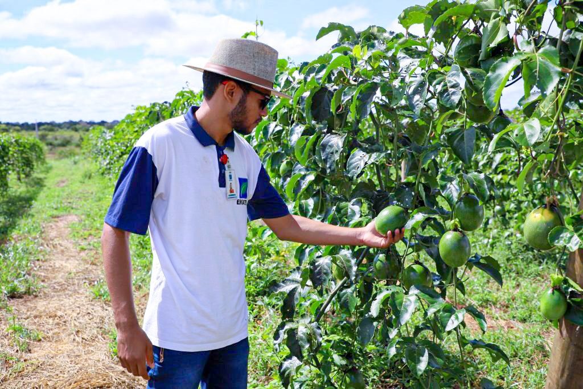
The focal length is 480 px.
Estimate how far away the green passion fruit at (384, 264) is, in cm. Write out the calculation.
Endpoints: (373, 266), (399, 266)
Real size ≈ 9.4 cm
Size in pixels = 399 − 373 = 26 px
Distance = focal length × real size ÷ size in pixels = 480 × 9.4 ÷ 26 = 173.5 cm
